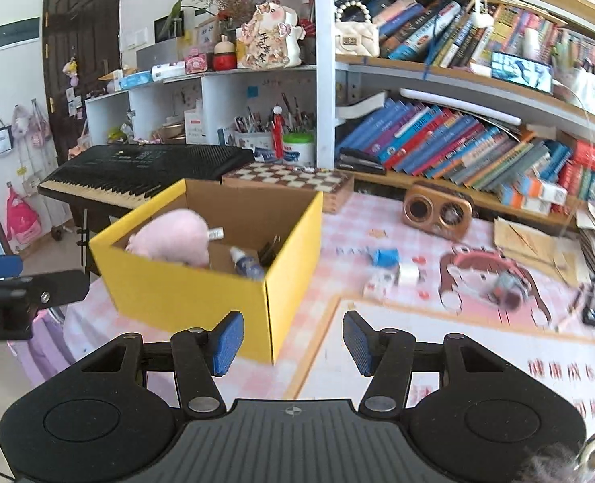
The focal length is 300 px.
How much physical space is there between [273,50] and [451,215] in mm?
544

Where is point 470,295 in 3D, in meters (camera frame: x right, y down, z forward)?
(0.262, 0.080, 0.395)

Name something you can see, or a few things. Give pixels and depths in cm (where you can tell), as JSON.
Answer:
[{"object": "pink plush pig", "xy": [173, 240], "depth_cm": 33.8}, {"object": "wooden radio", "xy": [437, 211], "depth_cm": 51.9}, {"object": "chessboard box", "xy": [291, 180], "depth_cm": 65.9}, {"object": "yellow cardboard box", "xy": [189, 296], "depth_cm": 28.0}, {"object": "small spray bottle", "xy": [247, 265], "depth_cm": 40.5}, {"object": "black binder clip", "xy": [268, 250]}]

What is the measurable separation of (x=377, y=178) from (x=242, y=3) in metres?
0.674

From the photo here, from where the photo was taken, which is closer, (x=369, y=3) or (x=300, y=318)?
(x=300, y=318)

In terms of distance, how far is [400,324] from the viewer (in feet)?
1.166

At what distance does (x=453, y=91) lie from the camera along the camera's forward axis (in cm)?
63.6

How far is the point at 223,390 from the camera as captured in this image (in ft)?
0.903

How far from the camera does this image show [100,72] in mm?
1243

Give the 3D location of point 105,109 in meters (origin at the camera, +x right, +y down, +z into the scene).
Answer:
(-0.939, -0.659, 1.154)

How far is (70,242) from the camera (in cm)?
188.6

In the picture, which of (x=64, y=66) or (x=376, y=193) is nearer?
(x=376, y=193)

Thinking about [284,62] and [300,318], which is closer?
[300,318]

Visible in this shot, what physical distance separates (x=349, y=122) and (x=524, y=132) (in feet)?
1.570

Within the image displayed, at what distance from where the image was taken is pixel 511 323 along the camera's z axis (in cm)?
33.8

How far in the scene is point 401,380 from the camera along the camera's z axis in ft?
0.209

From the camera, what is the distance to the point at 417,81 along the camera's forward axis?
695 millimetres

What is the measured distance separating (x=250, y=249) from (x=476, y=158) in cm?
58.9
